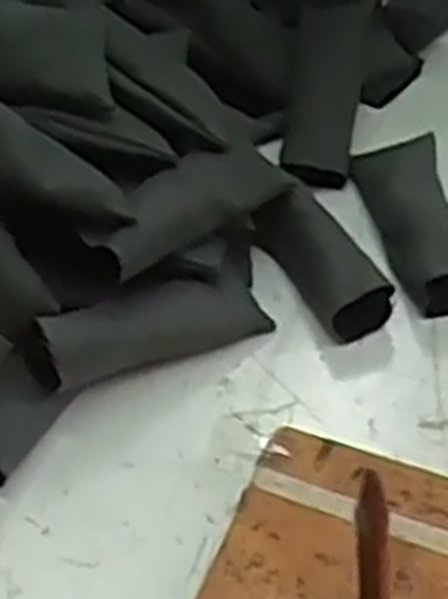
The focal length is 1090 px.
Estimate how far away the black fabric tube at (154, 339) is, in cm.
44.7
